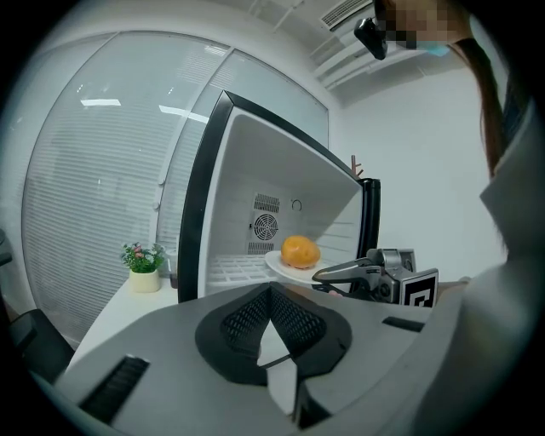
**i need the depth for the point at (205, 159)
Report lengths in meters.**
roughly 0.119 m

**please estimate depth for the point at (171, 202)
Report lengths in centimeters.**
roughly 47.2 cm

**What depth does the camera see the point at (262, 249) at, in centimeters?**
roughly 38.7 cm

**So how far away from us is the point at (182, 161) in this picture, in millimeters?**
roughly 487 mm

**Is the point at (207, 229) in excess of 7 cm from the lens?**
yes

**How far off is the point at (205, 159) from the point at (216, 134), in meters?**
roughly 0.034 m

